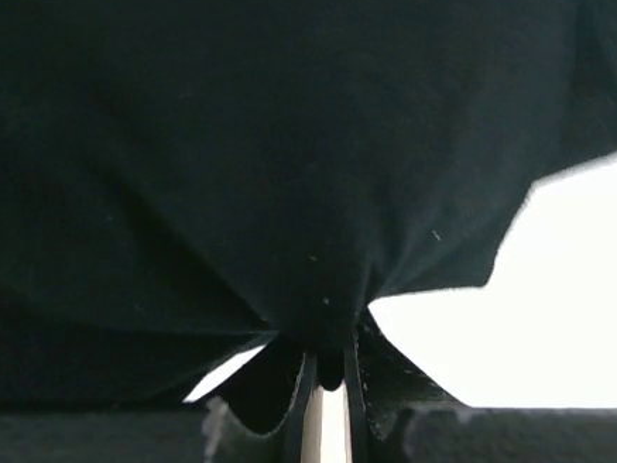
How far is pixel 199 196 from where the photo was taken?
0.409 ft

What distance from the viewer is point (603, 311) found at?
157mm

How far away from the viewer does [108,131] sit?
0.120 m

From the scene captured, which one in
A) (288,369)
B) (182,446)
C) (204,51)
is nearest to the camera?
(182,446)

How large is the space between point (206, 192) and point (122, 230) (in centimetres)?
2.1

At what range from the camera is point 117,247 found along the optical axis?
0.127 m

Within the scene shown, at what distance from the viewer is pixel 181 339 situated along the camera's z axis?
0.455 feet

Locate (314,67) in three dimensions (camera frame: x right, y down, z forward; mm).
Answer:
(1, -34, 115)

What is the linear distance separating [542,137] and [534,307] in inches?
2.09

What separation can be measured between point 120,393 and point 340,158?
79 millimetres

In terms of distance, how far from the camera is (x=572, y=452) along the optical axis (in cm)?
3.1

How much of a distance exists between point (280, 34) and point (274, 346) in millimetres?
62

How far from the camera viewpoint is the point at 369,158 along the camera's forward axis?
121 mm

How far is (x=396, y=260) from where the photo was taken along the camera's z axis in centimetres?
12.7

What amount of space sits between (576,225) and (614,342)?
0.168 ft

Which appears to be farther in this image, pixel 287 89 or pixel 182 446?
pixel 287 89

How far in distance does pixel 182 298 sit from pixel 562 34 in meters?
0.104

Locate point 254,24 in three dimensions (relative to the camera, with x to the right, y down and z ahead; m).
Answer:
(-0.011, -0.041, 0.112)

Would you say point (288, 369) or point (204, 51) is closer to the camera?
point (288, 369)

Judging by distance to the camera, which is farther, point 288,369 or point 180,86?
point 180,86

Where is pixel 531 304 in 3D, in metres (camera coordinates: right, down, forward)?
(0.064, 0.021, 0.156)

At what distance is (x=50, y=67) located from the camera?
115 millimetres

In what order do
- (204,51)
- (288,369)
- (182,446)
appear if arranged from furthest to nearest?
(204,51)
(288,369)
(182,446)
